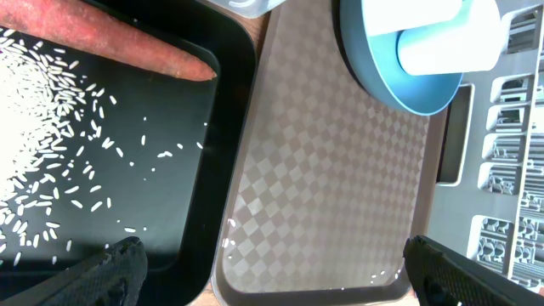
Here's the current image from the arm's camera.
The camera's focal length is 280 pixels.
Q: Is the black tray at (171, 203) found on the right side of the jaws from the camera's view? (Y/N)
A: N
Q: How far must the jaws travel forward to reach the level of the light blue cup at (420, 94)? Reply in plain English.
A: The remaining forward travel before the fingers are even with the light blue cup at (420, 94) is 25.5 centimetres.
Q: How far must the jaws travel forward to reach the level of the black tray at (171, 203)? Reply in plain English.
A: The forward distance from the fingertips along the gripper's axis to the black tray at (171, 203) is 8.8 centimetres.
Q: In the left-right direction, how far is the light blue cup at (420, 94) from the fingers? Reply in plain English.
A: Centering the tool tip on the light blue cup at (420, 94) calls for a sideways translation of 17.4 centimetres to the right.
